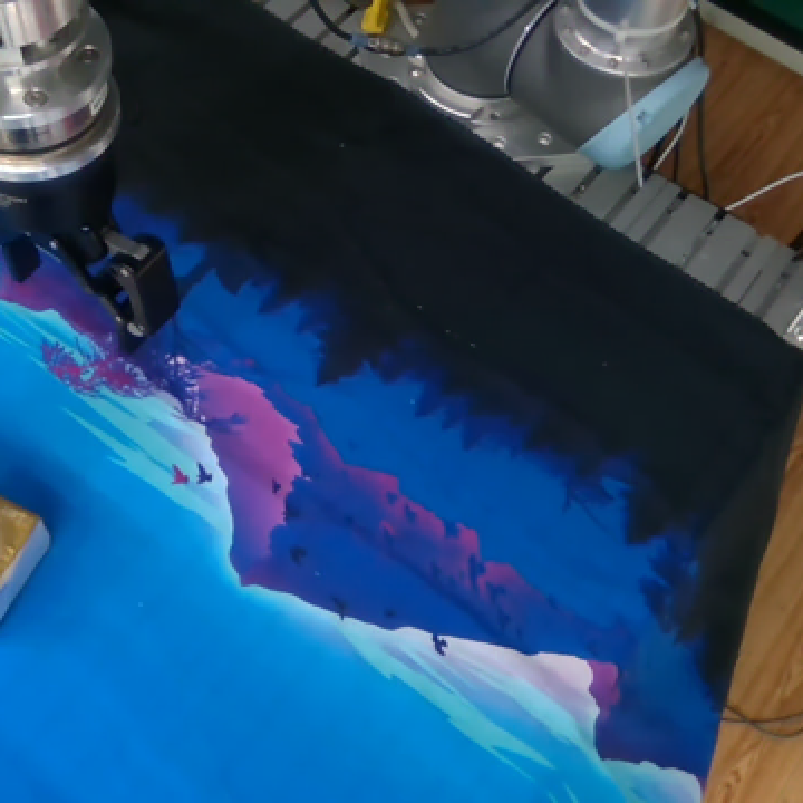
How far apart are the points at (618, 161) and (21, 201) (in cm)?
58.2
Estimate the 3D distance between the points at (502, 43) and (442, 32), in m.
0.073
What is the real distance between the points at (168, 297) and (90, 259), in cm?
4.7
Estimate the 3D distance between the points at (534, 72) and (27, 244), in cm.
49.7
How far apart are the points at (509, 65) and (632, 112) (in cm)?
12.4
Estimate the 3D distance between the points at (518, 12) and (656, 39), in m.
0.140
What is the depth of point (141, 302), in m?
0.554
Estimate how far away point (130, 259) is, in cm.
53.4
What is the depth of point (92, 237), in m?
0.543
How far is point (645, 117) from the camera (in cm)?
84.5
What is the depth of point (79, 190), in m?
0.514
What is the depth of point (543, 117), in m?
0.923
